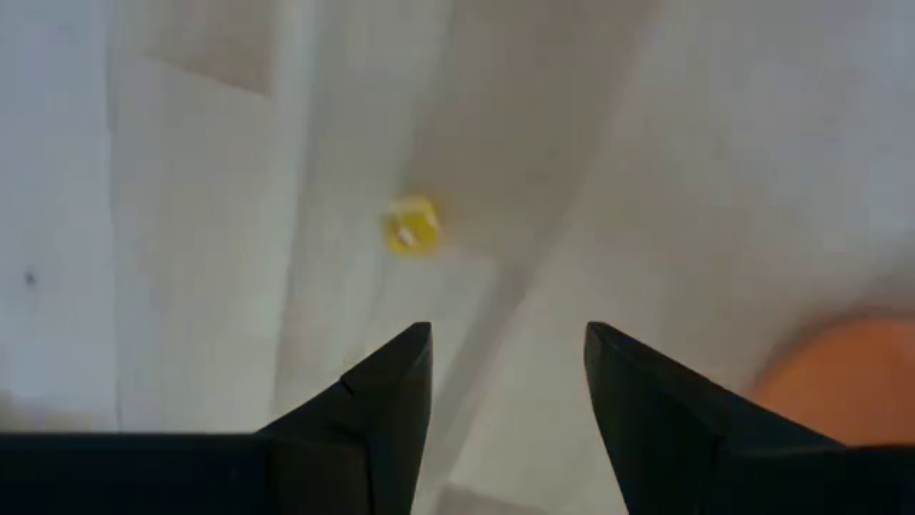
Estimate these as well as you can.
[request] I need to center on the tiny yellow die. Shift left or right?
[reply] Left.
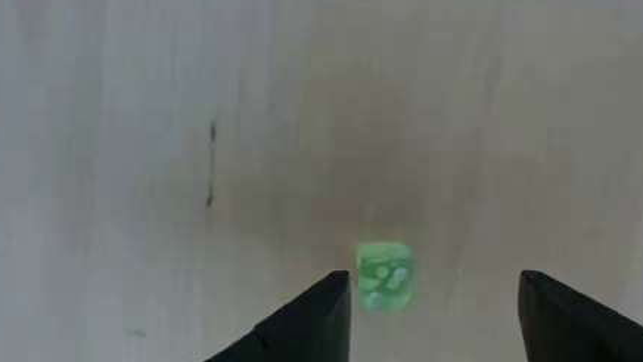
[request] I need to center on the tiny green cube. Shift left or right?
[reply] Left.
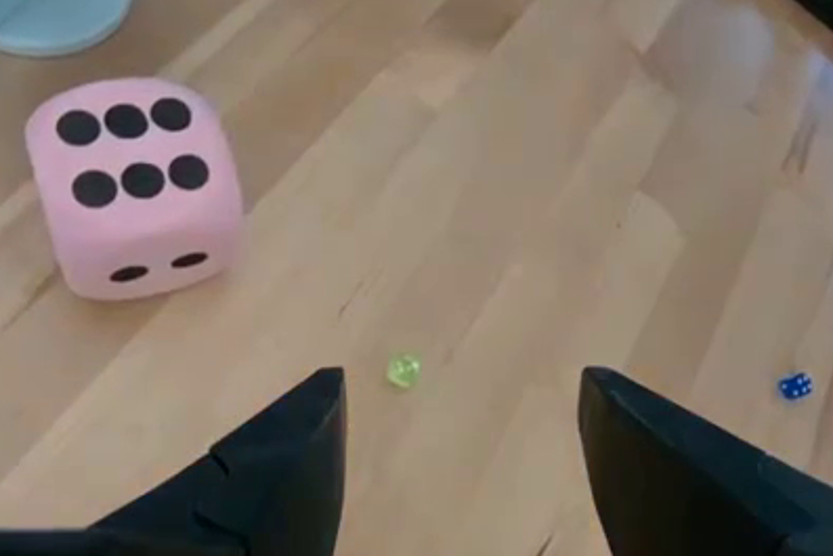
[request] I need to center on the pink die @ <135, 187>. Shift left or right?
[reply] Left.
